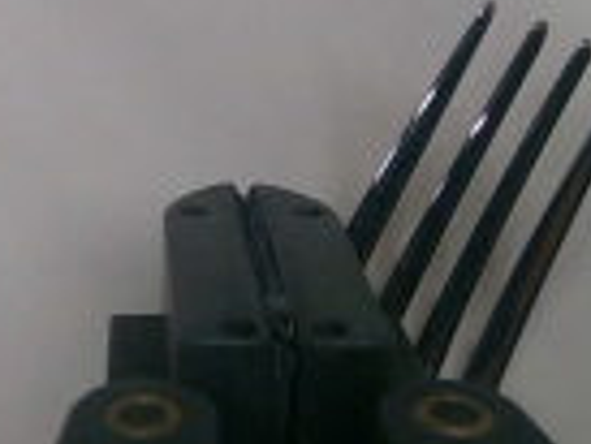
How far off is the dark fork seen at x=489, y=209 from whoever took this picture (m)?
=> 0.124 metres from the camera.
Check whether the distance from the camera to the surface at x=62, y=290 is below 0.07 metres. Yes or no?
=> no
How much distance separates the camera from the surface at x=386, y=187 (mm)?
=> Estimated at 123 millimetres.
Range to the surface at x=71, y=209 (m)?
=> 0.118 metres from the camera.
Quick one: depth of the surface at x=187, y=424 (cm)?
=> 6.7 centimetres from the camera.
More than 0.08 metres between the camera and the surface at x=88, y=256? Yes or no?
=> yes
